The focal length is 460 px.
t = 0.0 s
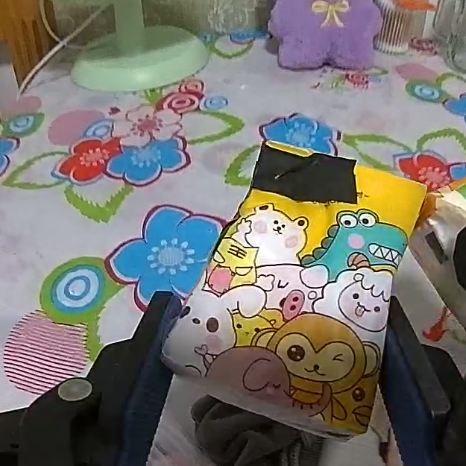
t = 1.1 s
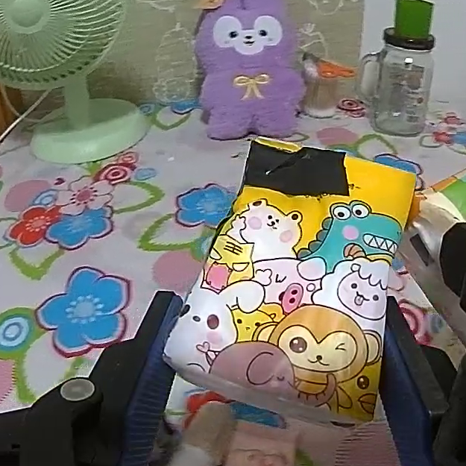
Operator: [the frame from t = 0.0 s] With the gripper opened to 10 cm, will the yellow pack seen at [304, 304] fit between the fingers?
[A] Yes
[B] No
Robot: [A]
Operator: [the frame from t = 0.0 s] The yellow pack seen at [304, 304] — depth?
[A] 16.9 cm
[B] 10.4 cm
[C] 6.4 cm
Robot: [B]
